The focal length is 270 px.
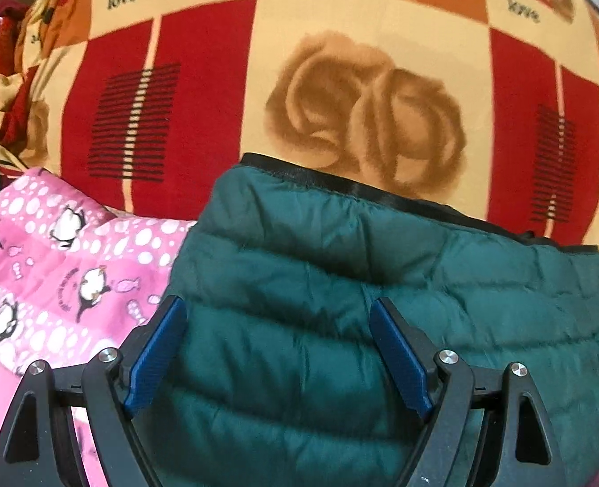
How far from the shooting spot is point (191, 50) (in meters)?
0.229

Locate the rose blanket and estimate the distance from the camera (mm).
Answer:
[371,110], 228 mm

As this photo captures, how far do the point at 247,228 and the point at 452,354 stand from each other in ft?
0.336

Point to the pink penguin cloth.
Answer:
(36, 279)

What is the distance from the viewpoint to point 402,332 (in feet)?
0.305

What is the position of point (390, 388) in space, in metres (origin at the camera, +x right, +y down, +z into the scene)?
(0.039, 0.060, 0.099)

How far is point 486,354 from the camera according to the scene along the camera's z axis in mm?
103

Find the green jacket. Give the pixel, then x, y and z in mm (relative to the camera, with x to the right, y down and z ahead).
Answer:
(326, 319), at (12, 33, 115)

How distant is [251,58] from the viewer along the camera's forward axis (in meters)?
0.225

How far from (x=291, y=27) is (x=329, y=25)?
38 millimetres

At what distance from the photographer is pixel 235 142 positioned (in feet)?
0.812

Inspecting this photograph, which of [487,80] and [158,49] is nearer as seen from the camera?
[487,80]

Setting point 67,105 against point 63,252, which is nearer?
point 63,252

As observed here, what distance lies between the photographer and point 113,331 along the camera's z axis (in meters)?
0.161

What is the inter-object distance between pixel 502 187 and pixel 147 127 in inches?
15.60

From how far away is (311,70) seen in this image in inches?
8.73

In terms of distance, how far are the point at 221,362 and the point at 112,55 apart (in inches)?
14.90

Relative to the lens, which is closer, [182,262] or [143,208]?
[182,262]

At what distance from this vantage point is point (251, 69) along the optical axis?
0.228 metres

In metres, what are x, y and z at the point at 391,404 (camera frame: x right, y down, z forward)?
(0.039, 0.066, 0.095)
